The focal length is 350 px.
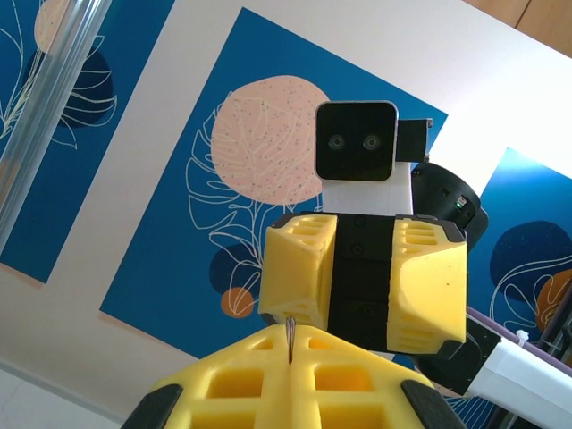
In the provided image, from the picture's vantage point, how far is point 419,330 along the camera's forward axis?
112 millimetres

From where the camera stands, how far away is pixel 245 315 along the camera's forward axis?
25.99 inches

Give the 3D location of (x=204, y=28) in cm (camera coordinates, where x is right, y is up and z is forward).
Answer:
(-14.6, 33.0, 61.9)

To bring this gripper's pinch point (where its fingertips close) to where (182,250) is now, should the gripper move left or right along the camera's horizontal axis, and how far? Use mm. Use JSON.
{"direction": "left", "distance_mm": 194}

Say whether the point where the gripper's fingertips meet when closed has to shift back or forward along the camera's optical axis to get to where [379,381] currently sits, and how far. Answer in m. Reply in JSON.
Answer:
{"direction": "back", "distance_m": 0.029}

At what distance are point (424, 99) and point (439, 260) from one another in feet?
1.96

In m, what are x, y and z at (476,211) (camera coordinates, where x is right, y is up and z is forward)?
(0.141, 0.002, 0.259)

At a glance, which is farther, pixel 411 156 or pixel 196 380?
pixel 411 156

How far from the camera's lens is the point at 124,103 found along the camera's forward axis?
24.80 inches

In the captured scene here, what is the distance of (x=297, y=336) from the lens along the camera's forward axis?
0.08 m

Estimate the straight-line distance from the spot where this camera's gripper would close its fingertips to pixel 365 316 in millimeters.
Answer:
89

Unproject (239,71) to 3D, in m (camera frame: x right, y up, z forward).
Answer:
(-0.085, 0.255, 0.625)

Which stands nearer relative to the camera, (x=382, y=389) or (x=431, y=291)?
(x=382, y=389)

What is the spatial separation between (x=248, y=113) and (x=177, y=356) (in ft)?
1.55

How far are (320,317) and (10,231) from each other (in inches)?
29.25

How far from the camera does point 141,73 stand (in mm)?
626

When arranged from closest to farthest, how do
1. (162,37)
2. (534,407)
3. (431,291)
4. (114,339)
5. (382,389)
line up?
(382,389) → (431,291) → (534,407) → (162,37) → (114,339)

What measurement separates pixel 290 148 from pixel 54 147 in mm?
433

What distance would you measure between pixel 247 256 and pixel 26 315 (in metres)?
0.44

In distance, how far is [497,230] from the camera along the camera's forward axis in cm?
64.8

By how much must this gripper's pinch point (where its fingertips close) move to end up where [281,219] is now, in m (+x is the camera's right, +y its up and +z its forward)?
(-0.004, 0.032, 0.064)

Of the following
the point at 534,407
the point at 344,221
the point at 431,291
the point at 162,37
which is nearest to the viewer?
the point at 431,291

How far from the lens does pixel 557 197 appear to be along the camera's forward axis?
643mm

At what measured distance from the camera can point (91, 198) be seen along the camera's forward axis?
644mm

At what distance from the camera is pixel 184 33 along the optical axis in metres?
0.62

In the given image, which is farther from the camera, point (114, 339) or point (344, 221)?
point (114, 339)

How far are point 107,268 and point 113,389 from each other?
0.776 ft
